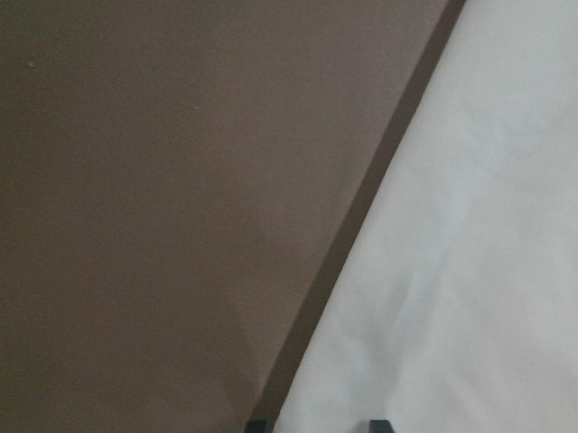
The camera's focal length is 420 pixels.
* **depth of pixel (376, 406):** 0.166 meters.
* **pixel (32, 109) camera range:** 0.156 meters.
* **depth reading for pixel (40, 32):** 0.157 meters.
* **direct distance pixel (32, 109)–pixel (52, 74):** 0.015 meters.
